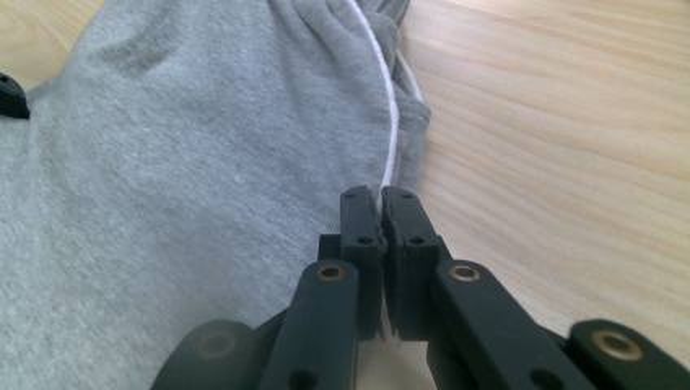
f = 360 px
**Question:** How far does the surface at (205,288) lie from the point of view of this shot in m? Answer in a sentence.
**Answer:** Its depth is about 0.097 m.

**Question:** How far does the surface at (638,34) lie from the point of view of this shot in m? Answer in a sentence.
**Answer:** Its depth is about 0.162 m.

**Question:** How far does the surface at (472,59) lie from the point of view of this shot in m? Answer in a sentence.
**Answer:** Its depth is about 0.168 m.

**Question:** How far does the surface at (464,184) lie from the point of view of this shot in m? Answer in a sentence.
**Answer:** Its depth is about 0.134 m.

**Question:** How far does the surface at (524,168) lie from the point of view of this shot in m? Answer in a sentence.
**Answer:** Its depth is about 0.134 m.

